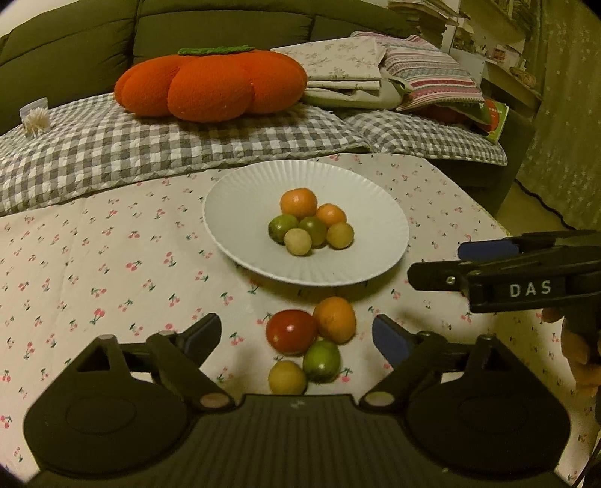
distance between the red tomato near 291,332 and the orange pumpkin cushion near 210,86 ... 34 cm
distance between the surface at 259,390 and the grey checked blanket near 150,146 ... 35 cm
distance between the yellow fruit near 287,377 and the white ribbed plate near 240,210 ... 18 cm
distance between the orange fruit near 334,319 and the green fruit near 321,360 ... 3 cm
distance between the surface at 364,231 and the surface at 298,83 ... 30 cm
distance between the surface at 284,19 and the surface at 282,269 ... 89 cm
